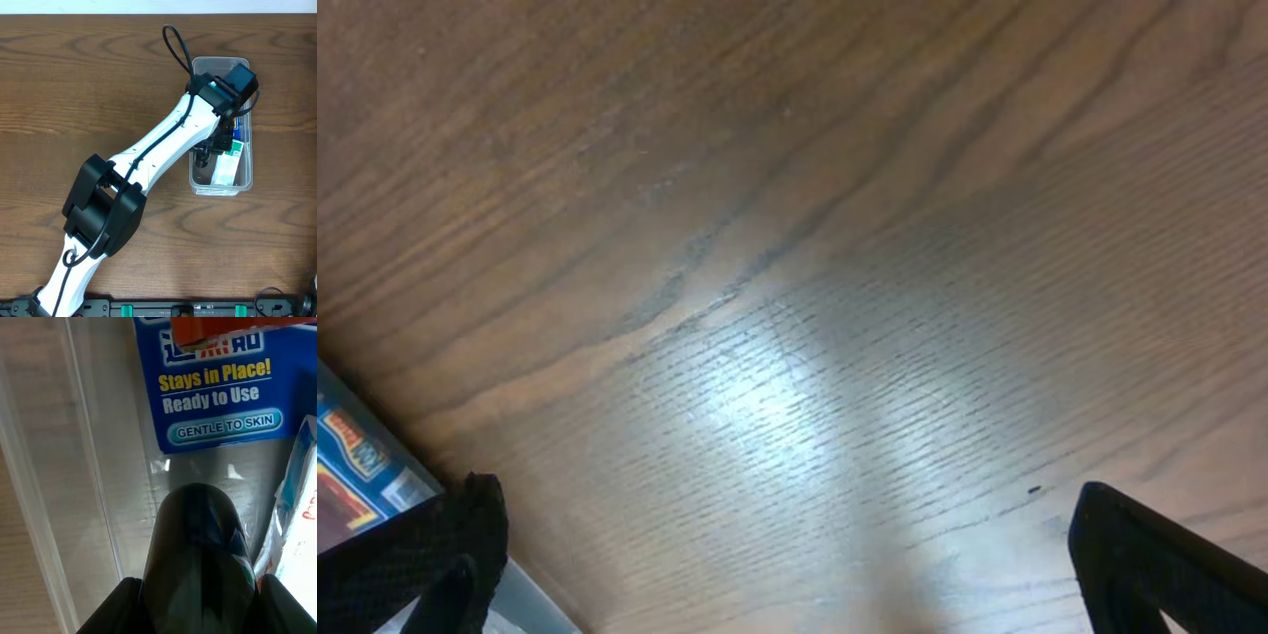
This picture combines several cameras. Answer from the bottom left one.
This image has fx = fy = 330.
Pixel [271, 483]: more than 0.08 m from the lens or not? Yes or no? yes
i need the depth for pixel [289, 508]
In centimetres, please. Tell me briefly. The z-distance from the camera to pixel [289, 508] is 11.6 cm.
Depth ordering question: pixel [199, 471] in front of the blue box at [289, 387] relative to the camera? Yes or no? no
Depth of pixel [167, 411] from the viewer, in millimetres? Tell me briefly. From the viewpoint of this photo, pixel [167, 411] is 123 mm away.
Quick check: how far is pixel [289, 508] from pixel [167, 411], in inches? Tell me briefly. Straight-line distance, pixel [289, 508] to pixel [167, 411]: 2.3 in.
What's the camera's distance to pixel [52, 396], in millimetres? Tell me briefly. The estimated depth of pixel [52, 396] from the camera is 162 mm.
